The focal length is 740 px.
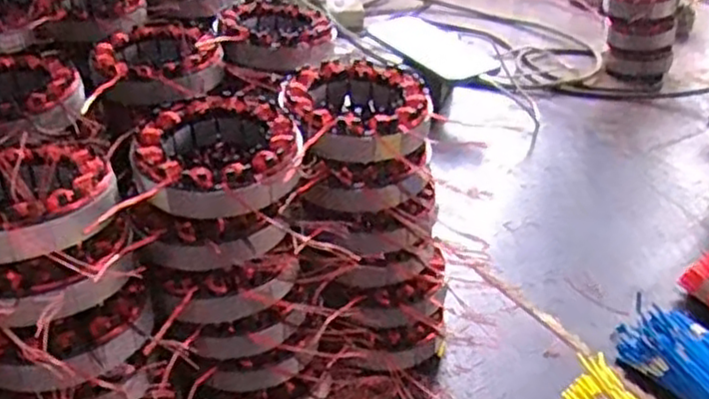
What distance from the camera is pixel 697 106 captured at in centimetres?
91.9

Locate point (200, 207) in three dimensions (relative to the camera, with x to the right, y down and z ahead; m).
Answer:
(-0.078, 0.004, 0.376)

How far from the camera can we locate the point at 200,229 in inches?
14.96

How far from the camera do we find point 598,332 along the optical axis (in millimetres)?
545

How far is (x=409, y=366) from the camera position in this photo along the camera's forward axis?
0.493 meters

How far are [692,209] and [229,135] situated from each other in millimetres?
493

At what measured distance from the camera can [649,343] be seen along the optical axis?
1.636 feet

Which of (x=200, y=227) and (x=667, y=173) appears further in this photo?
(x=667, y=173)

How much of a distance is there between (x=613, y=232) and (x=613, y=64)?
388 millimetres

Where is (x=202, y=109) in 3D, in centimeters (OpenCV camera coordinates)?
(-8.6, -5.1, 41.8)

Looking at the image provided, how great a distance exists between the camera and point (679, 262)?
2.075 feet

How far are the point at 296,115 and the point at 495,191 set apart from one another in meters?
0.350

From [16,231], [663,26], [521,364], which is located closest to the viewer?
[16,231]

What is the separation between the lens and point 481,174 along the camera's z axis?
0.752 meters

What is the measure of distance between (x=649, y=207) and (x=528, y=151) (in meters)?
0.140

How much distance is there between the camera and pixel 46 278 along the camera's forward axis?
34.0 centimetres

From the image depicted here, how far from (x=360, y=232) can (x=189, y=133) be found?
116mm

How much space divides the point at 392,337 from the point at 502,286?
139mm

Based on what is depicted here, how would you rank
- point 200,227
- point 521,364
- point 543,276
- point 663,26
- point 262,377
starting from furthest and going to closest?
1. point 663,26
2. point 543,276
3. point 521,364
4. point 262,377
5. point 200,227

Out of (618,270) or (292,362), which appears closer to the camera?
(292,362)

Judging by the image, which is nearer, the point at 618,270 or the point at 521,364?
the point at 521,364

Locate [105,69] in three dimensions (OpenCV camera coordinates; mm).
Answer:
(-161, -84, 480)

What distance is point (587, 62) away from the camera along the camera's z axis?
101.7 centimetres
